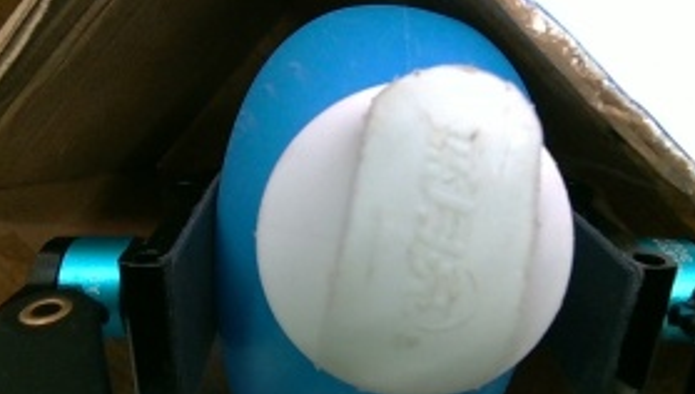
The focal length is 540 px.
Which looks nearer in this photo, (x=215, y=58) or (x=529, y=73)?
(x=529, y=73)

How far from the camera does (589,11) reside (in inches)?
9.57

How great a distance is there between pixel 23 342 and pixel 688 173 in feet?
0.302

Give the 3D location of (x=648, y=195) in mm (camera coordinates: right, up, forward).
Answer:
(45, 0, 82)

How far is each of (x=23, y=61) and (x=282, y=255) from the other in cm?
5.7

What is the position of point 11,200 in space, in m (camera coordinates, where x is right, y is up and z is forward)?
(-0.080, -0.001, 0.123)

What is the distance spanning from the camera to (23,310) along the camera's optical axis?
0.065 m

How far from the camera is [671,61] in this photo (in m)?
0.245

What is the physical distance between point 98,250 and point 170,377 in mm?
21

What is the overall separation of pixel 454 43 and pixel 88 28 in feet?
0.220

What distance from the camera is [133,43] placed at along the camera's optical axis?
121 mm

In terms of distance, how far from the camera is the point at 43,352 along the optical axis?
0.059 metres

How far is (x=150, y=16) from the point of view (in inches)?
4.64

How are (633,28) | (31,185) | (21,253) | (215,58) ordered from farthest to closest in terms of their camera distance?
(633,28)
(215,58)
(31,185)
(21,253)

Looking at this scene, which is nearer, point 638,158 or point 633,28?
point 638,158

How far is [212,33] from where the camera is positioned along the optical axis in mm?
168

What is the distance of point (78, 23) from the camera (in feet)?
0.303

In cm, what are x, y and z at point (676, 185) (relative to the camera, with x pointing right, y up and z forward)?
(5.0, 0.2, 8.4)

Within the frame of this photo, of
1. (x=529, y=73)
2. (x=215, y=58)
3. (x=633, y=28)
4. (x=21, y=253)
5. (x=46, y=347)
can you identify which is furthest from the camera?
(x=633, y=28)

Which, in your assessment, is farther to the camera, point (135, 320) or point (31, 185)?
point (31, 185)

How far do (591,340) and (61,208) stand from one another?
13.2 cm

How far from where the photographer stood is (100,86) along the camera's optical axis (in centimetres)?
12.3

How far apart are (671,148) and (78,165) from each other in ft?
0.484
